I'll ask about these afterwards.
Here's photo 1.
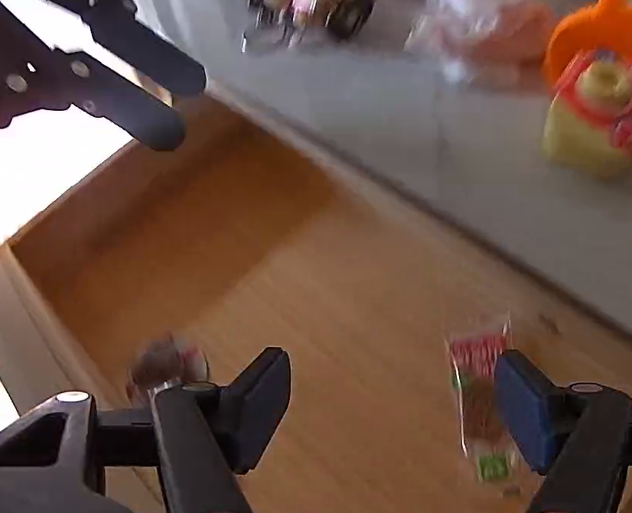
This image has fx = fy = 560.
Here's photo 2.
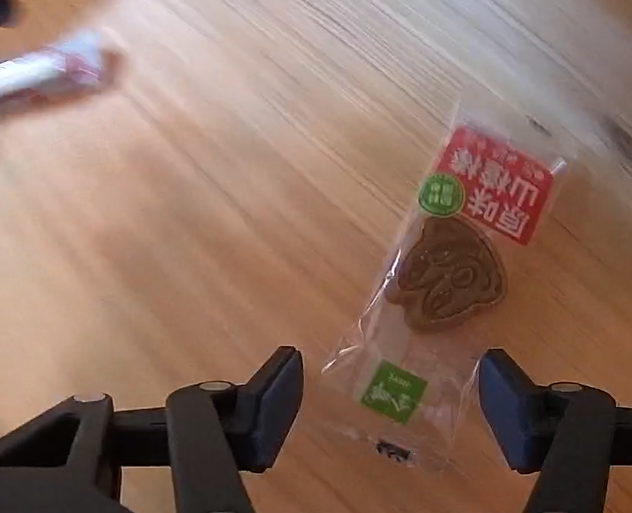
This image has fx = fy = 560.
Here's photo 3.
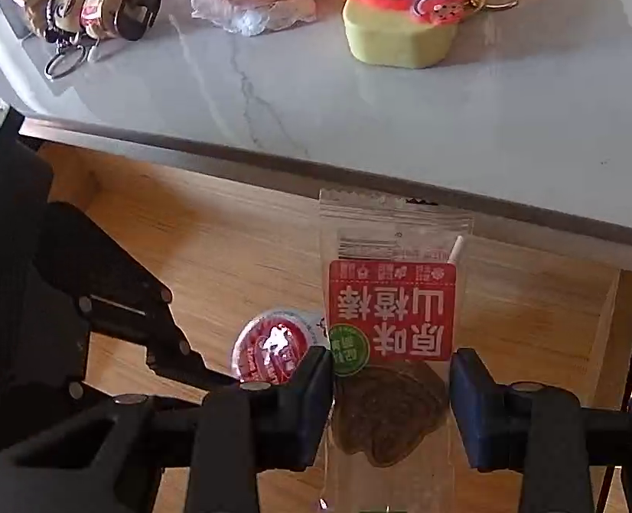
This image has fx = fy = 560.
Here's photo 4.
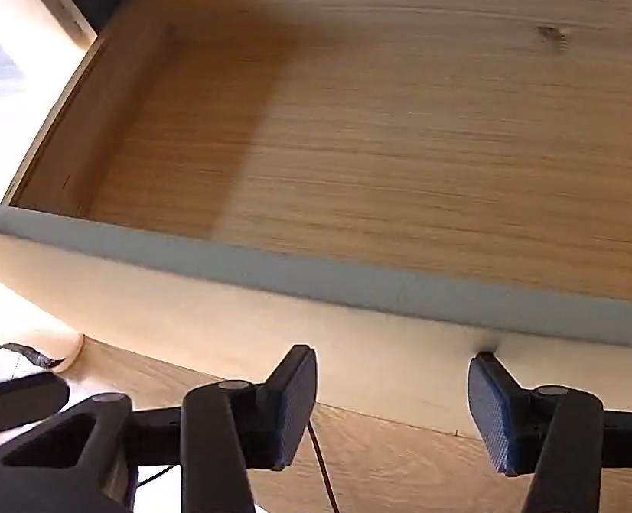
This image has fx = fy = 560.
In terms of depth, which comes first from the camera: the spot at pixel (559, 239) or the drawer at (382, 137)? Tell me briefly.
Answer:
Looks like the spot at pixel (559, 239).
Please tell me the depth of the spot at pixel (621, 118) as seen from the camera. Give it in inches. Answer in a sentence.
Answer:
That's 11.8 in.
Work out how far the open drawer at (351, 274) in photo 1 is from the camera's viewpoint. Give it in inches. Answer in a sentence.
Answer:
The open drawer at (351, 274) in photo 1 sits about 16.2 in away.
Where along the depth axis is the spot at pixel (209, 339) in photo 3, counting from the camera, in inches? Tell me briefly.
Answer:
Roughly 14.0 in.
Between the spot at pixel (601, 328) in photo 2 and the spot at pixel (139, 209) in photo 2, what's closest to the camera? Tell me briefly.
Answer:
Closer: the spot at pixel (601, 328) in photo 2
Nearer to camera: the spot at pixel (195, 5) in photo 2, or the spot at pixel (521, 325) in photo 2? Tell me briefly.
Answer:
The spot at pixel (521, 325) in photo 2, I think.
